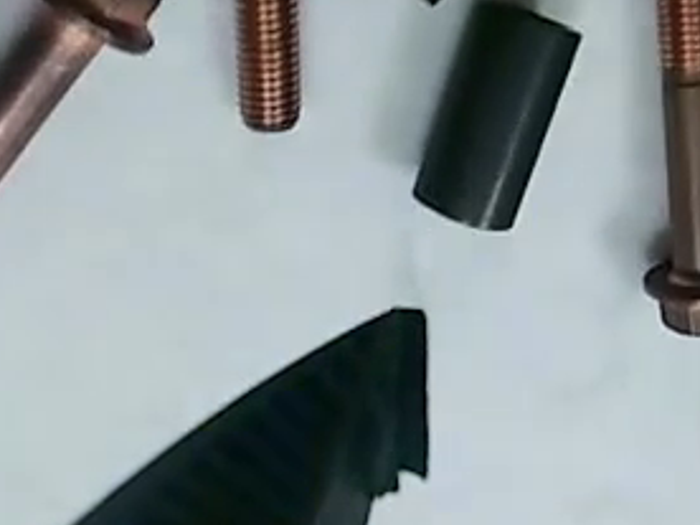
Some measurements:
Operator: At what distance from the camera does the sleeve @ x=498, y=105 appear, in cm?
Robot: About 17.4 cm.
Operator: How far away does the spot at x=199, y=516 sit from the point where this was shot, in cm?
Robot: About 10.3 cm.
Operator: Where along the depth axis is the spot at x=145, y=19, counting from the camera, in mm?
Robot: About 164 mm.
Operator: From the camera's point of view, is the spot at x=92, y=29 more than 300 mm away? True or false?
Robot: False.
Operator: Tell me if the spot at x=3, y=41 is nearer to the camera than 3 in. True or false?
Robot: False.
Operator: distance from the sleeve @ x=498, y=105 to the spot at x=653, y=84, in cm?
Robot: About 3.8 cm.
